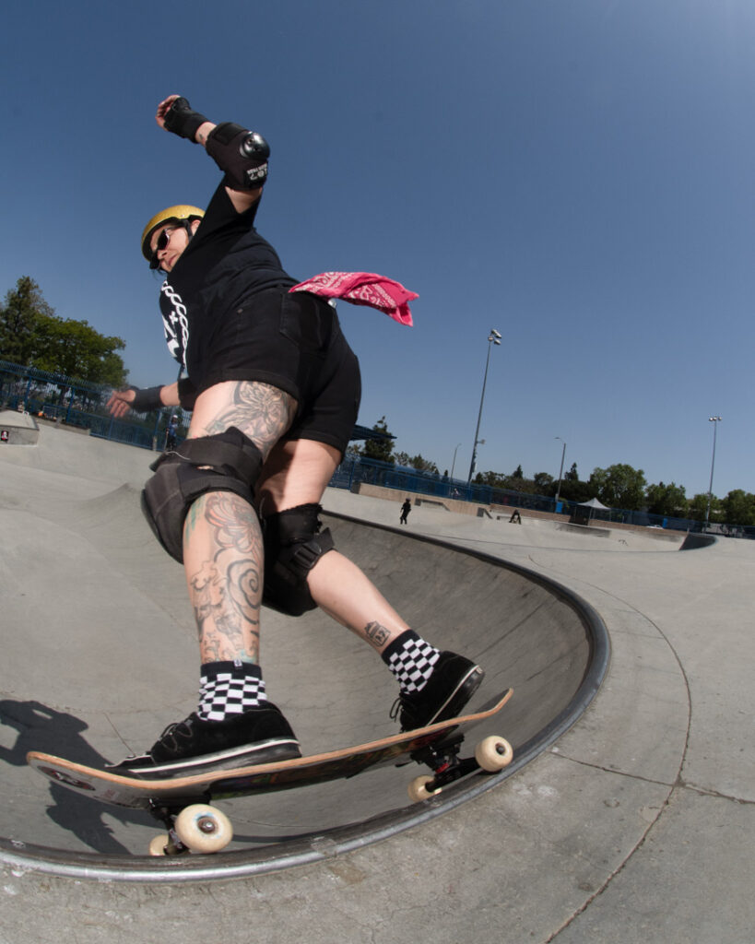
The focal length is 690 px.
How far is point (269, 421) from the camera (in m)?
1.352
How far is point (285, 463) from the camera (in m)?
1.628
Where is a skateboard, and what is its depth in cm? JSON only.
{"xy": [279, 775], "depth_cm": 109.2}
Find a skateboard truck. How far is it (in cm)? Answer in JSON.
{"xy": [455, 763], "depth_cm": 132.8}
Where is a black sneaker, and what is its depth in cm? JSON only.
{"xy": [215, 745], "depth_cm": 106.4}
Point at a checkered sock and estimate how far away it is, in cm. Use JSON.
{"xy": [230, 690], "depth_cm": 107.9}
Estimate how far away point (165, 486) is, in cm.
125.3
